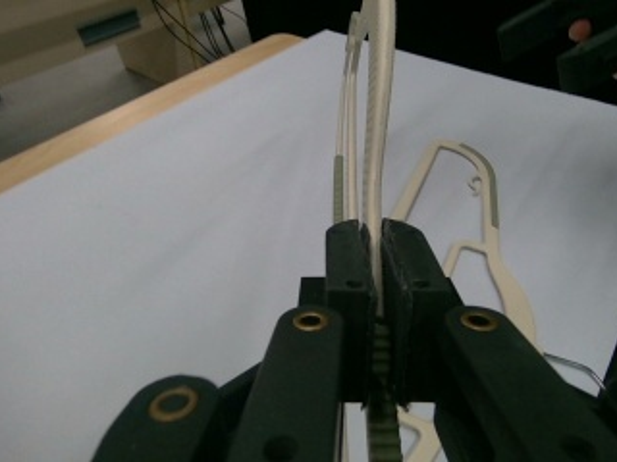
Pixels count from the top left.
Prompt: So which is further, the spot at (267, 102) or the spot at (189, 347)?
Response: the spot at (267, 102)

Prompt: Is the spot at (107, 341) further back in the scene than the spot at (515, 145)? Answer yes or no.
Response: no

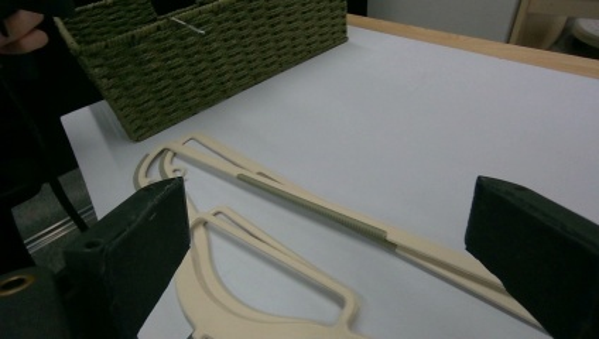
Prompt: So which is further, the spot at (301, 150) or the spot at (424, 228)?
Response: the spot at (301, 150)

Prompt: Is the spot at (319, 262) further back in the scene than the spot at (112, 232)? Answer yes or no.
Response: yes

